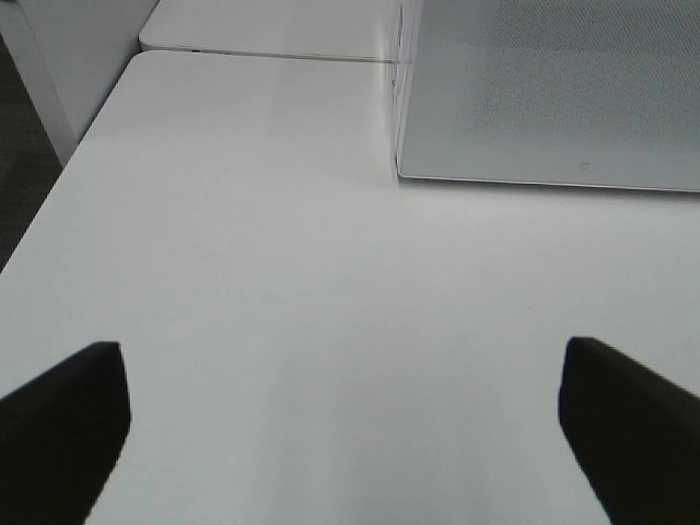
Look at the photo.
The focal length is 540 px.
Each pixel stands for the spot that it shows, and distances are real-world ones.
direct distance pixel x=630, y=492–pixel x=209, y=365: 333 mm
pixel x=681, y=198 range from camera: 508 mm
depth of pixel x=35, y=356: 395 mm
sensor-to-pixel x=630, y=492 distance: 97 mm
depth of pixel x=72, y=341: 403 mm
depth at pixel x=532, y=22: 385 mm
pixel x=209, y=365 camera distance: 390 mm
